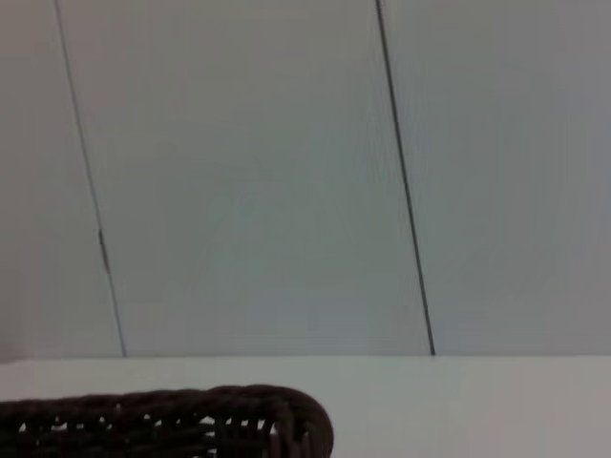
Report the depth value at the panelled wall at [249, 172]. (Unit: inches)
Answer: Roughly 23.3 inches.
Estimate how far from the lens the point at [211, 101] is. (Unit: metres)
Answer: 0.584 metres.
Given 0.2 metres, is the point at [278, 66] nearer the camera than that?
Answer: no
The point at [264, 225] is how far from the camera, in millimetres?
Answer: Somewhere near 603 millimetres.
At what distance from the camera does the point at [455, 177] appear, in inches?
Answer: About 20.8 inches.
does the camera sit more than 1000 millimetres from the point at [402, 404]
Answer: no
